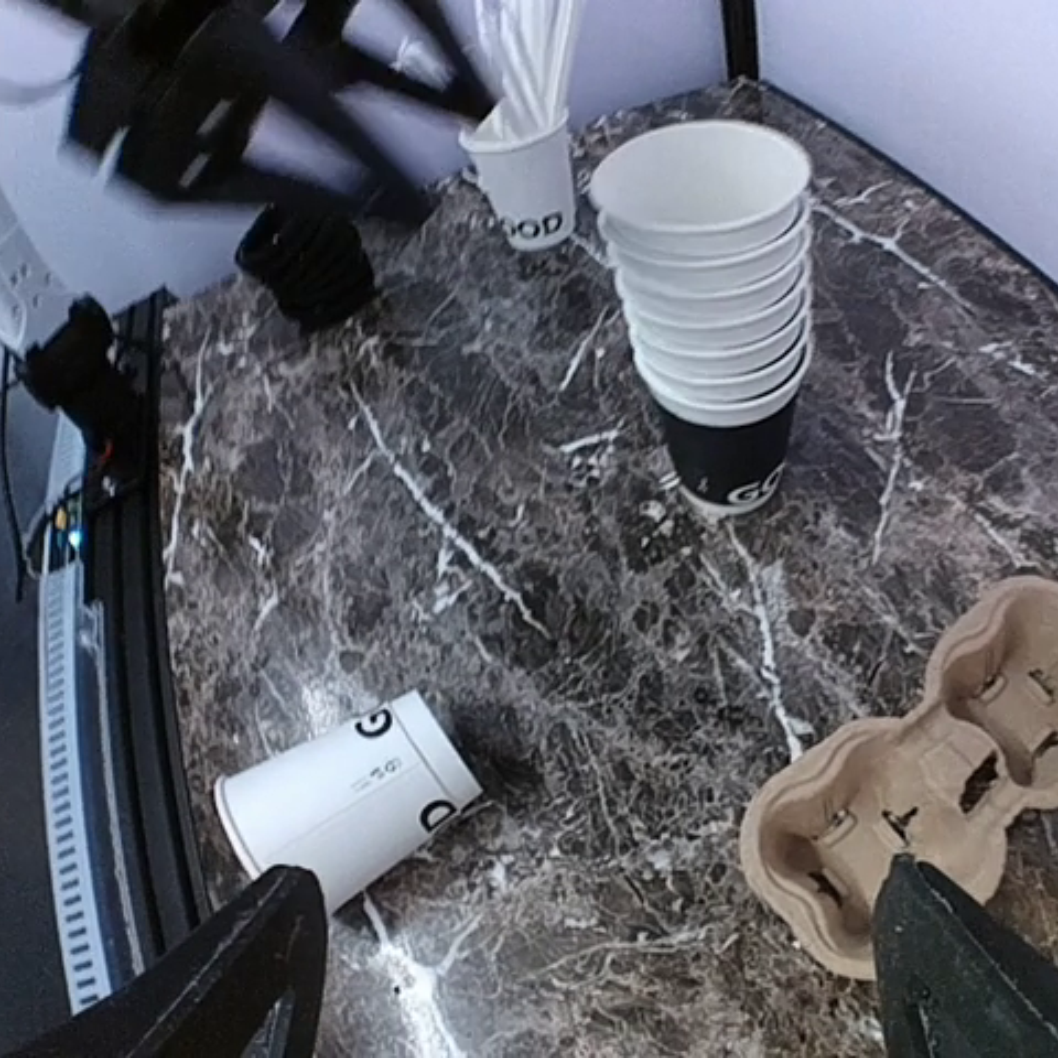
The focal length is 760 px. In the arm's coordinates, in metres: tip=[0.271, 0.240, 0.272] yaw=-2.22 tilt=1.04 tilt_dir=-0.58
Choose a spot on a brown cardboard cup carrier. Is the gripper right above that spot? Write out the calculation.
Brown cardboard cup carrier: pixel (1030, 706)
Where the gripper would land: (674, 956)
Gap right in the picture ≈ 0.193 m
Gap up in the picture ≈ 0.104 m
Picture right, in the arm's axes = (cos(yaw), sin(yaw)) = (cos(-2.22), sin(-2.22)) = (-0.605, -0.797)
Picture up, in the arm's axes = (-sin(yaw), cos(yaw)) = (0.797, -0.605)
Move = gap right · picture right + gap up · picture up = 0.193 · (-0.605, -0.797) + 0.104 · (0.797, -0.605) = (-0.034, -0.217) m
Target = tip + move = (0.271, 0.240) + (-0.034, -0.217) = (0.237, 0.023) m
Distance to move = √((-0.034)² + (-0.217)²) = 0.220 m
Lined up (within 0.02 m)? 0.220 ≥ 0.02, so no
